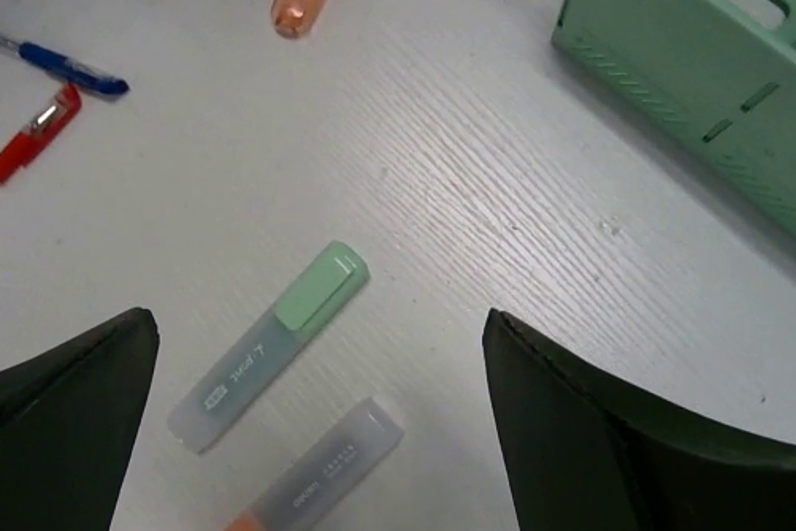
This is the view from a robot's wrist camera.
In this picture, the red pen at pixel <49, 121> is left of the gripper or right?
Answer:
left
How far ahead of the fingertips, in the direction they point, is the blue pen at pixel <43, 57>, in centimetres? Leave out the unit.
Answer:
21.0
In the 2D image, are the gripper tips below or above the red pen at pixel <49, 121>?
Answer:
below
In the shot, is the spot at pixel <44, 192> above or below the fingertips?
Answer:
above
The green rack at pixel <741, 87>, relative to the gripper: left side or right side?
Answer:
right
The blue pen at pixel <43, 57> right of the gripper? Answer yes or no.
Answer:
no
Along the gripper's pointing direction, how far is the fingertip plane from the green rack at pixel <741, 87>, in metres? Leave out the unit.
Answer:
0.103
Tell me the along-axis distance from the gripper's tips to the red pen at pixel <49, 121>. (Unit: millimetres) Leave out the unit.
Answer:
181
